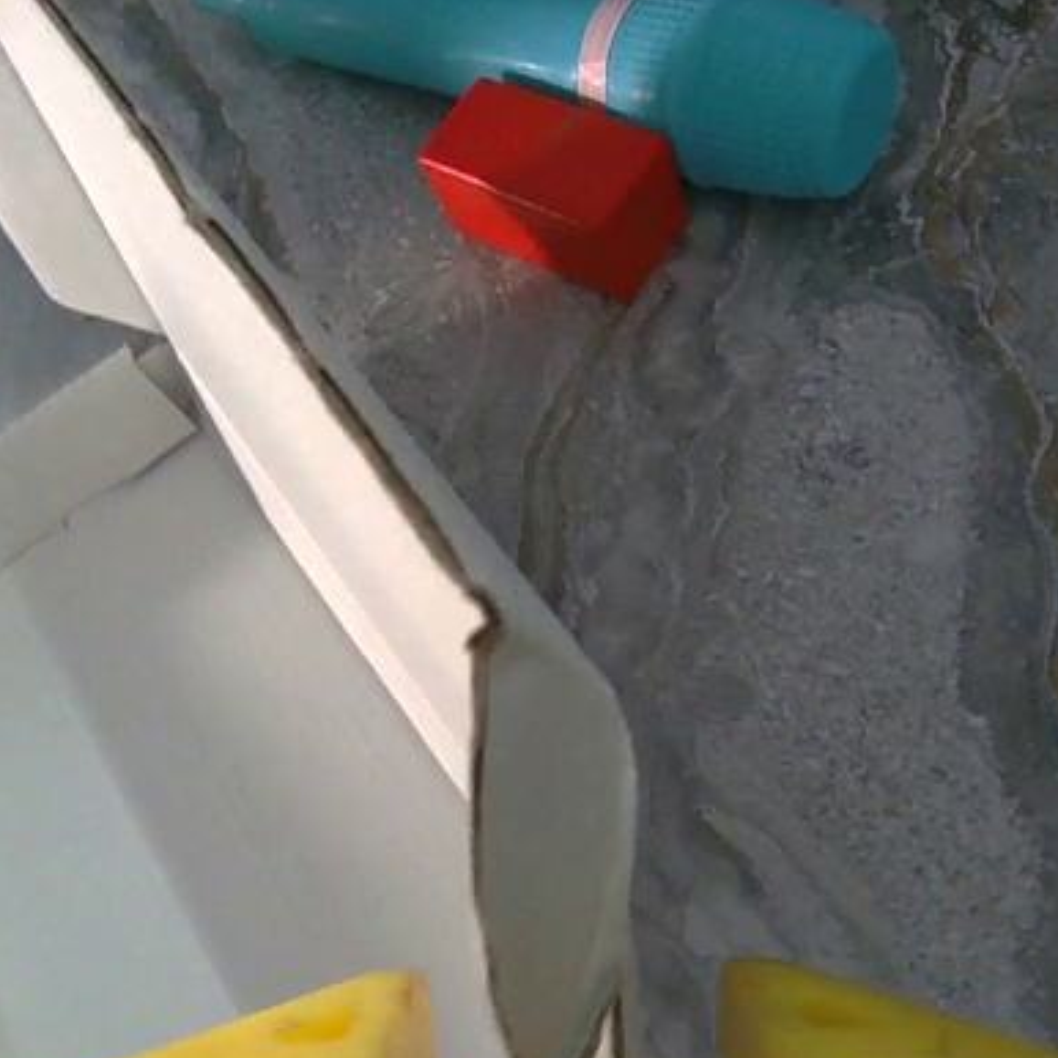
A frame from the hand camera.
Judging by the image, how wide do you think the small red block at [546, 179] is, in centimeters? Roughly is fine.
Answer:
Around 4cm across.
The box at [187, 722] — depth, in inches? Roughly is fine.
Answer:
10in.
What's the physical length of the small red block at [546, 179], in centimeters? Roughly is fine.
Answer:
I'd put the small red block at [546, 179] at 7cm.
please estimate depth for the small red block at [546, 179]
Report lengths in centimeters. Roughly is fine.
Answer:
The camera is 26cm from the small red block at [546, 179].
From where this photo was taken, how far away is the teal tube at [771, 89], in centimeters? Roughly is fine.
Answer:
Roughly 23cm.
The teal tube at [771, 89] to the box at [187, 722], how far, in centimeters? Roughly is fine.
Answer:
About 20cm apart.
